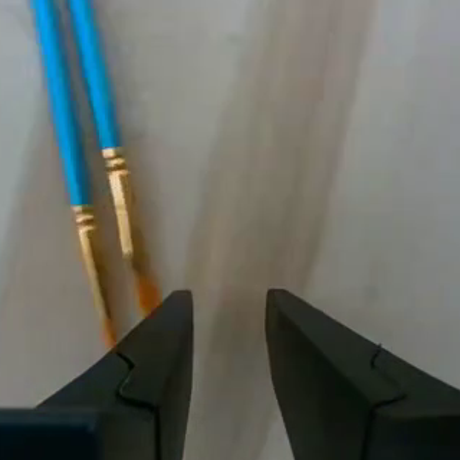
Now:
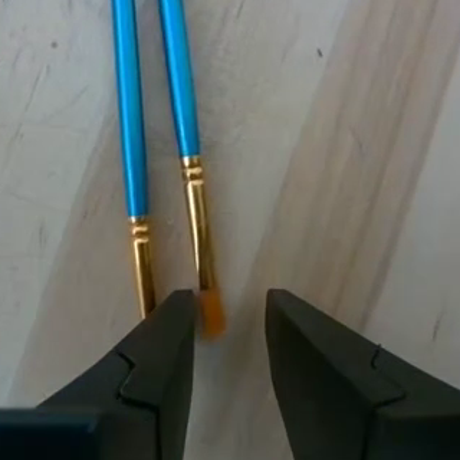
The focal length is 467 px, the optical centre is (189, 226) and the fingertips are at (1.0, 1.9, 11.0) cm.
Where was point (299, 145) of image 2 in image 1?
[222, 131]
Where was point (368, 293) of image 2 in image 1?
[300, 273]
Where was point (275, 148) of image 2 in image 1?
[199, 134]
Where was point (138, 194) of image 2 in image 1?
[80, 185]
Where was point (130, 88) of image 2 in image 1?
[60, 89]
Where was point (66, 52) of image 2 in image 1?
out of view
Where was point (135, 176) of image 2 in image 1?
[75, 168]
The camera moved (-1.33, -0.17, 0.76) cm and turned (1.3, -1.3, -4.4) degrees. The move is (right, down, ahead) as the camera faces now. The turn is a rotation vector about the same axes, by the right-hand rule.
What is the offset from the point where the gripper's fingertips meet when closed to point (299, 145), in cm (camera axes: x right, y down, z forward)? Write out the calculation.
Same point in image 1: (222, 131)
Lens distortion: small
Without the rotation = (222, 131) rotated by (-1.3, 1.3, 4.4) degrees = (239, 145)
Disparity in x = 239 − 299 = -60 px
Pixels from centre = 239 − 189 = 50 px
Depth = (focal length × move right − pixels from centre × move ahead) ÷ disparity = (467 × (-1.33) − 50 × 0.76) ÷ (-60) = (-621.11 − 38) ÷ (-60) = -659.11 ÷ (-60) = 11.0 cm
Right of the camera = (x − centre x) × depth ÷ focal length = (299 − 189) × 11.0 ÷ 467 = 2.6 cm
Down from the camera = (y − centre y) × depth ÷ focal length = (145 − 226) × 11.0 ÷ 467 = -1.9 cm
From the fingertips = (right, down, depth) − fingertips = (2.6, -1.9, 11.0) − (1.0, 1.9, 11.0) = (1.6, -3.8, 0.0) cm
Between the fingers? no
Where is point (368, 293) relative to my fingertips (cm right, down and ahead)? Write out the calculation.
Same point in image 1: (300, 273)
Lens distortion: small
Without the rotation = (300, 273) rotated by (-1.3, 1.3, 4.4) degrees = (307, 293)
Disparity in x = 307 − 368 = -61 px
Pixels from centre = 307 − 189 = 118 px
Depth = (focal length × move right − pixels from centre × move ahead) ÷ disparity = (467 × (-1.33) − 118 × 0.76) ÷ (-61) = (-621.11 − 89.68) ÷ (-61) = -710.79 ÷ (-61) = 11.7 cm
Right of the camera = (x − centre x) × depth ÷ focal length = (368 − 189) × 11.7 ÷ 467 = 4.5 cm
Down from the camera = (y − centre y) × depth ÷ focal length = (293 − 226) × 11.7 ÷ 467 = 1.7 cm
From the fingertips = (right, down, depth) − fingertips = (4.5, 1.7, 11.7) − (1.0, 1.9, 11.0) = (3.5, -0.2, 0.7) cm
Between the fingers? maybe
